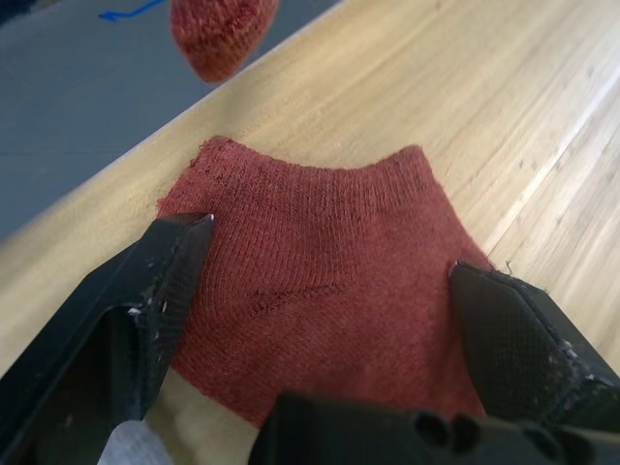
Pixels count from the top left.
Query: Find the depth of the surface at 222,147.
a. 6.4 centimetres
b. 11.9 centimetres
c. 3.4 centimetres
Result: b
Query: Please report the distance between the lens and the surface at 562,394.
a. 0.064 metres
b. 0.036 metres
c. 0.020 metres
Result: a
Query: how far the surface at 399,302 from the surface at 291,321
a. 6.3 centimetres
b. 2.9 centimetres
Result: b
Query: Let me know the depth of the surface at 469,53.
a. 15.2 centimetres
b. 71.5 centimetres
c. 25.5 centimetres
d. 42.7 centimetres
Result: a
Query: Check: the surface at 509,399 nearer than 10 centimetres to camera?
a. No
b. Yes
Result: b
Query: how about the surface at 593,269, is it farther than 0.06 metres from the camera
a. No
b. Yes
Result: b
